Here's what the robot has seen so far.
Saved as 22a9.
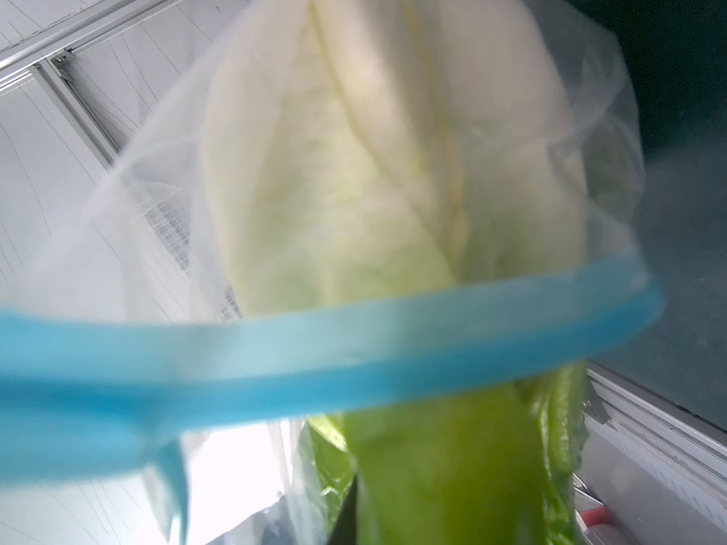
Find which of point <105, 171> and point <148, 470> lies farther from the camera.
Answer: Point <105, 171>
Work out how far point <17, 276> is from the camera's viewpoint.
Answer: Approximately 66.1 centimeters
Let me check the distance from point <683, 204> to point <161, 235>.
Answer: Approximately 70.2 centimeters
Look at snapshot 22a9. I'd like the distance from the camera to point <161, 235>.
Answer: Approximately 64.6 centimeters
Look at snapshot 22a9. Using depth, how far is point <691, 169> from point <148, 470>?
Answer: Approximately 26.1 centimeters
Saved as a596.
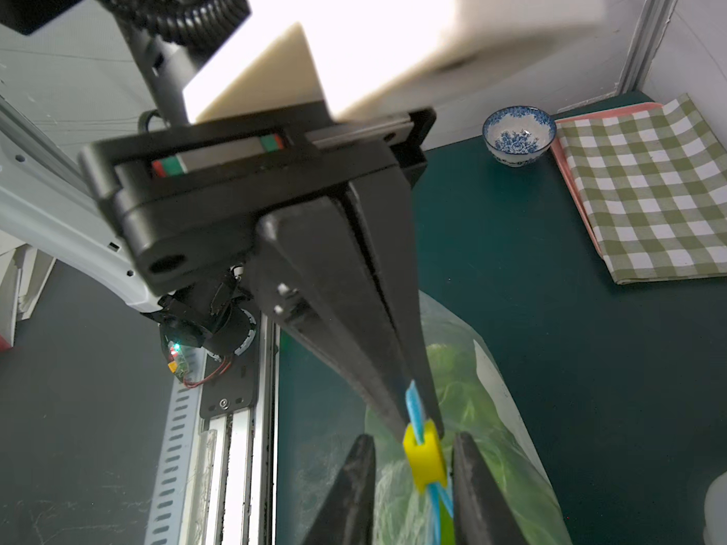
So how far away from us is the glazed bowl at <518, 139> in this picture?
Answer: Approximately 58.9 centimeters
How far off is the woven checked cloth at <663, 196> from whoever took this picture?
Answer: Approximately 48.4 centimeters
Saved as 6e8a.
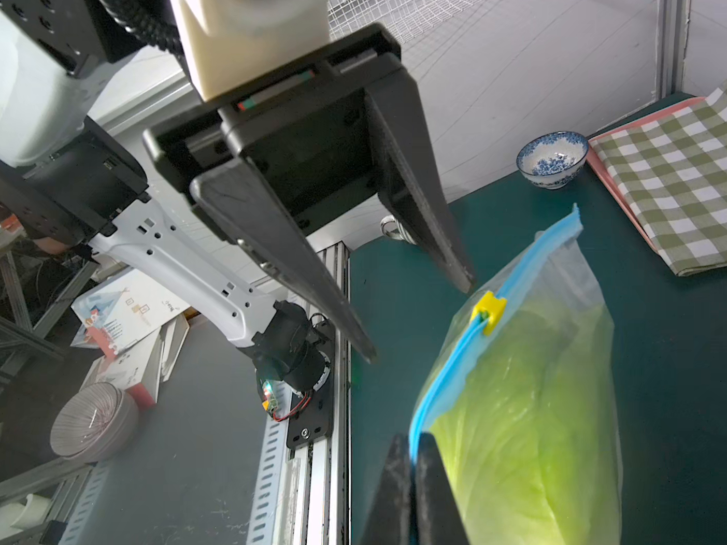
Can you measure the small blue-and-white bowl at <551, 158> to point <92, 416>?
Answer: Approximately 94.8 centimeters
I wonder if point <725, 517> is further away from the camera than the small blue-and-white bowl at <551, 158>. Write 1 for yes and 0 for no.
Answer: 0
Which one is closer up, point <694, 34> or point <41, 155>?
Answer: Point <41, 155>
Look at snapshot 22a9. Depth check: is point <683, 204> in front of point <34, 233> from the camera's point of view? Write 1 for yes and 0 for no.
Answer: 1
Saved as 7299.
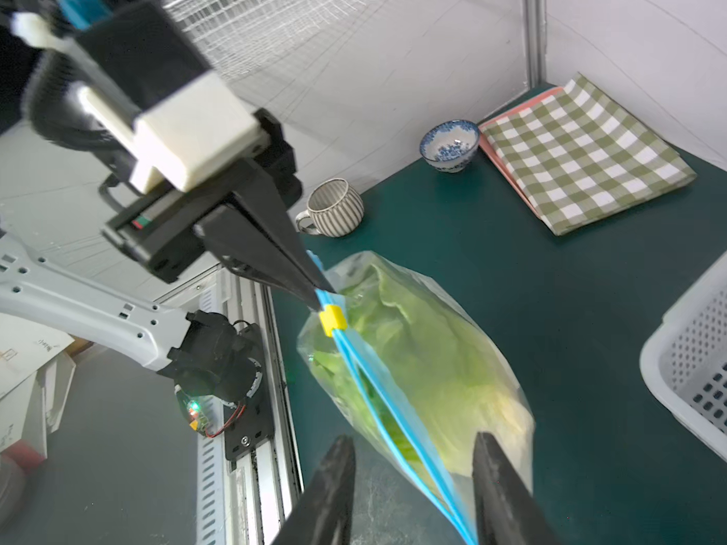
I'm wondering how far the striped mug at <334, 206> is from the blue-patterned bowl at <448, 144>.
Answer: Approximately 26.7 centimeters
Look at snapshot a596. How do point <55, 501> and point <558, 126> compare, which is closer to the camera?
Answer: Point <55, 501>
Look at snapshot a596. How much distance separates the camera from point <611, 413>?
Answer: Approximately 36.9 centimeters
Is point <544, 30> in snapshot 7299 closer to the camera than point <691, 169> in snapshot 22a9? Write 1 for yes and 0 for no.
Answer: 0
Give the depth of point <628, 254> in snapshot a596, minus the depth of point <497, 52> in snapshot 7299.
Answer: -25.5 centimeters
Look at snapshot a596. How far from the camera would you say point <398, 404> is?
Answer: Approximately 10.3 centimeters
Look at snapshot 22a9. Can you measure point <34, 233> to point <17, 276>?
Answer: Approximately 7.1 centimeters
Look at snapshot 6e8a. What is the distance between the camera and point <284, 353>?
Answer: Approximately 48.4 centimeters
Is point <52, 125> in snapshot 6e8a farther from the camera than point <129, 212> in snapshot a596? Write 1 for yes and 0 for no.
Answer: 1
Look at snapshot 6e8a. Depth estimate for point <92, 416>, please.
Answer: Approximately 70.4 centimeters
